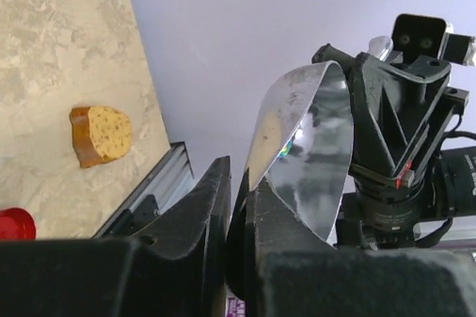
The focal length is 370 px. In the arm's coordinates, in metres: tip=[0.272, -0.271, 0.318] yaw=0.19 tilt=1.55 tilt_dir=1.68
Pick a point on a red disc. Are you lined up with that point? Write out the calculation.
Red disc: at (10, 223)
Going straight down, the gripper lands: left of the picture
Offset right in the picture: about 0.177 m
Offset up in the picture: about 0.064 m
Picture right, in the arm's axes = (cos(yaw), sin(yaw)) = (cos(0.19), sin(0.19)) = (0.982, 0.189)
Picture up, in the arm's axes = (-sin(yaw), cos(yaw)) = (-0.189, 0.982)
Move = offset right * picture right + offset up * picture up = 0.177 * (0.982, 0.189) + 0.064 * (-0.189, 0.982) = (0.162, 0.096) m
Target = tip + move = (0.272, -0.271) + (0.162, 0.096) = (0.434, -0.175) m
Length of the move = sqrt(0.162^2 + 0.096^2) = 0.188 m
Lined up (within 0.02 m)? 0.188 >= 0.02, so no
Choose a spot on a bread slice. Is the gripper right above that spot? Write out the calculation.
Bread slice: at (102, 129)
Going straight down, the gripper lands: left of the picture
Offset right in the picture: about 0.244 m
Offset up in the picture: about 0.223 m
Picture right, in the arm's axes = (cos(yaw), sin(yaw)) = (cos(0.19), sin(0.19)) = (0.982, 0.189)
Picture up, in the arm's axes = (-sin(yaw), cos(yaw)) = (-0.189, 0.982)
Move = offset right * picture right + offset up * picture up = 0.244 * (0.982, 0.189) + 0.223 * (-0.189, 0.982) = (0.197, 0.265) m
Target = tip + move = (0.272, -0.271) + (0.197, 0.265) = (0.469, -0.006) m
Length of the move = sqrt(0.197^2 + 0.265^2) = 0.330 m
Lined up (within 0.02 m)? 0.330 >= 0.02, so no
